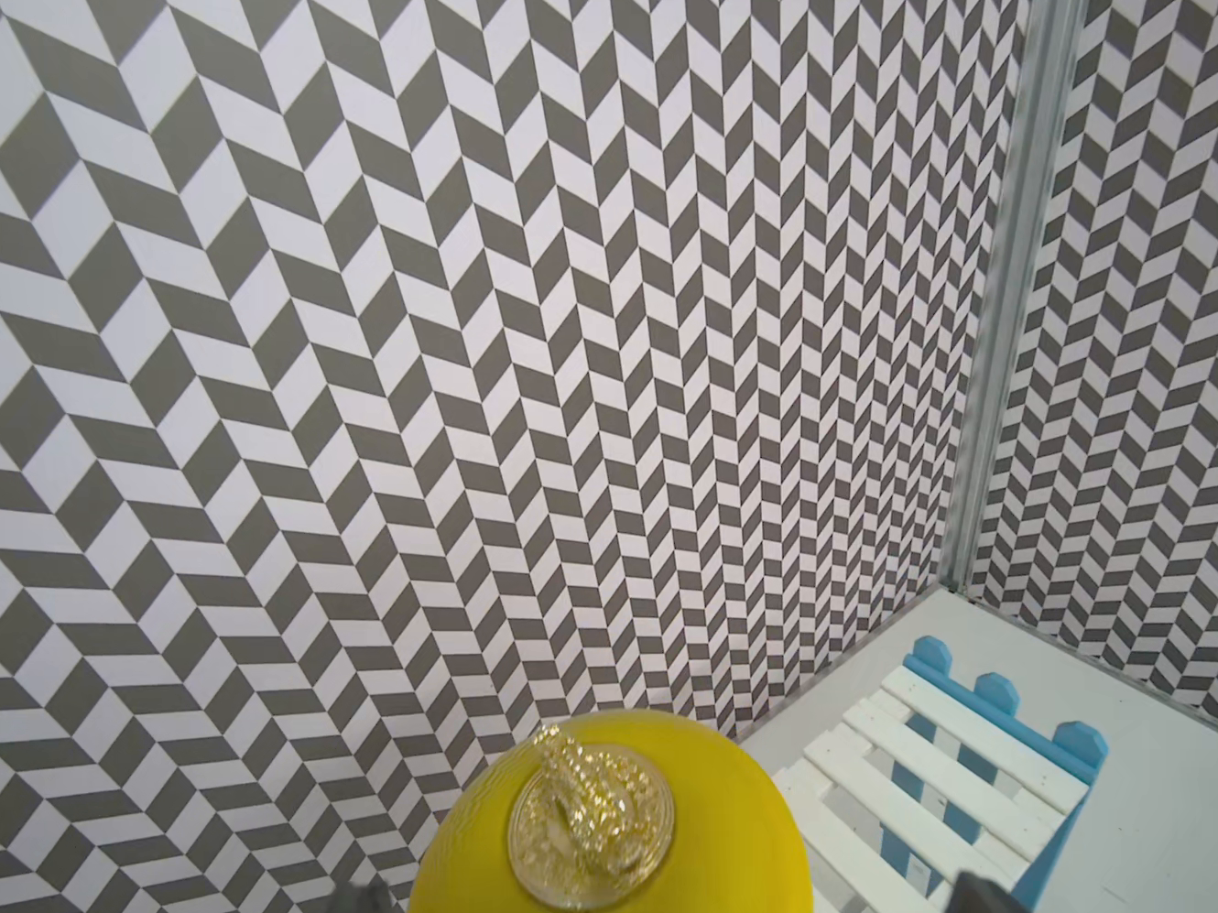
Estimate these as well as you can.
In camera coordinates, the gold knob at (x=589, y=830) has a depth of 6.5 inches.
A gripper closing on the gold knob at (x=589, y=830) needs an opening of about 1.8 inches.
